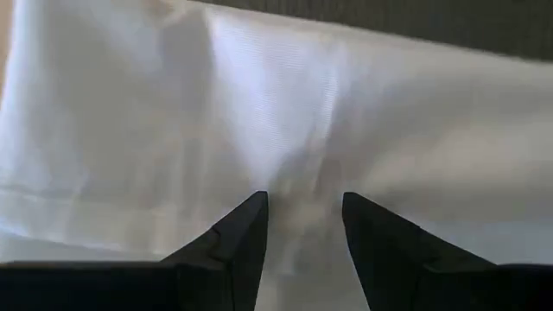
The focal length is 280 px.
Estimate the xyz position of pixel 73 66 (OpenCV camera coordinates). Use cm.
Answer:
(-8.5, -3.8, 11.5)

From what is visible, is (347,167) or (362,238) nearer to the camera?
(362,238)

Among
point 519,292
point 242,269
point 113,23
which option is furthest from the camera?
point 113,23

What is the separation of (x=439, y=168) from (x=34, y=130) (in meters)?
0.17

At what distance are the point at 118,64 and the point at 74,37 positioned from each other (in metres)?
0.02

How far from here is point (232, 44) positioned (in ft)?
0.39

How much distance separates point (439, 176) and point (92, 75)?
154 mm

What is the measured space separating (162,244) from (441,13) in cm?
15.6

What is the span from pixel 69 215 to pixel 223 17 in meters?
0.10

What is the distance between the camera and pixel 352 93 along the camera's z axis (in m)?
0.12

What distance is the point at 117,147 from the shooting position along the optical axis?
11.5cm

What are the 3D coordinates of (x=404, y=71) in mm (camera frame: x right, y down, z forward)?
(55, -38, 121)

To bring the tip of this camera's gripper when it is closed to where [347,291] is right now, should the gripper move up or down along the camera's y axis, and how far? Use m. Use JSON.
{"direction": "down", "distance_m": 0.037}

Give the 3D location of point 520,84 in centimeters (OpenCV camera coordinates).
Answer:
(10.6, -3.2, 12.1)

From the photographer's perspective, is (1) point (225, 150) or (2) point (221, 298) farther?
(1) point (225, 150)

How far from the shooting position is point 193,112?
122 millimetres

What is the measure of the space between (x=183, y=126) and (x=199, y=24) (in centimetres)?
4.4

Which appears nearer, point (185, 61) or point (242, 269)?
point (242, 269)

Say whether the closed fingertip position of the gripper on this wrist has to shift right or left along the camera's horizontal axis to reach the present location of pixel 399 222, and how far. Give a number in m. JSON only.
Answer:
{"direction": "right", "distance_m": 0.024}

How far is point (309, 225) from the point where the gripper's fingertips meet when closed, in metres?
0.01

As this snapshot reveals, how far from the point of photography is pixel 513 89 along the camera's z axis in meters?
0.12

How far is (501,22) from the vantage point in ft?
0.40

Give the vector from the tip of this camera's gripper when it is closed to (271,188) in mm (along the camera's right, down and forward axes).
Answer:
(-13, -6, 10)

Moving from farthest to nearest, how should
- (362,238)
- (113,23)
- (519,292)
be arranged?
(113,23) > (362,238) > (519,292)

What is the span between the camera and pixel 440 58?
118 millimetres

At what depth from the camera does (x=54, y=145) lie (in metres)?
0.11

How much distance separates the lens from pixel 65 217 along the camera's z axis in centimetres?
11.3
